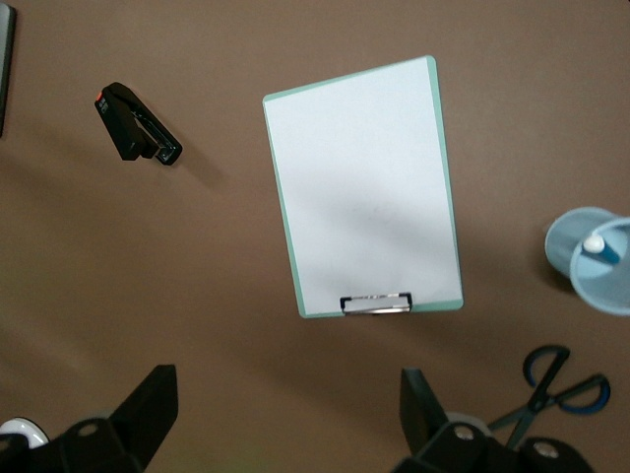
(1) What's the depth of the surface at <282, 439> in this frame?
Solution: It's roughly 59.5 centimeters from the lens.
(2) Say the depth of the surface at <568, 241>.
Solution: Approximately 37.6 centimeters.
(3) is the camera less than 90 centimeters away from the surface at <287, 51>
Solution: yes
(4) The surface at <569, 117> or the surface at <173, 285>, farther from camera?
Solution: The surface at <173, 285> lies farther out.
